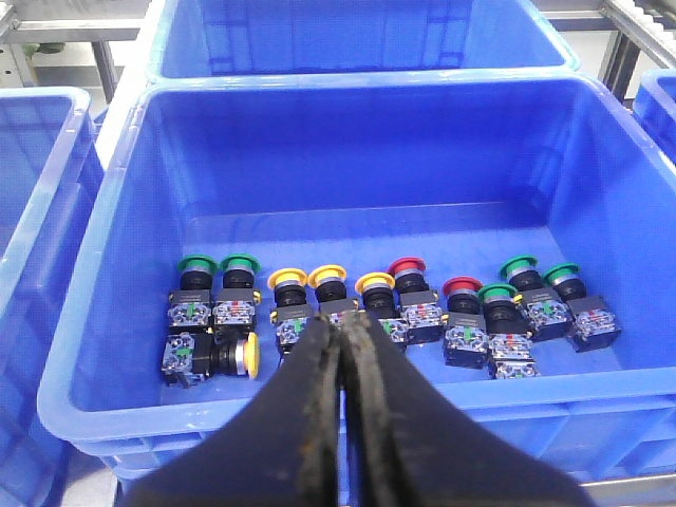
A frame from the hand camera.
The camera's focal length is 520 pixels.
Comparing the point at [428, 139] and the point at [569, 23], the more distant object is the point at [569, 23].
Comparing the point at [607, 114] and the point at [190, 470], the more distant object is the point at [607, 114].
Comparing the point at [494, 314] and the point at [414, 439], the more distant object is the point at [494, 314].
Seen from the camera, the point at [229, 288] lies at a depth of 47.0 cm.
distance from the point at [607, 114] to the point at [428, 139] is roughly 16.1 cm
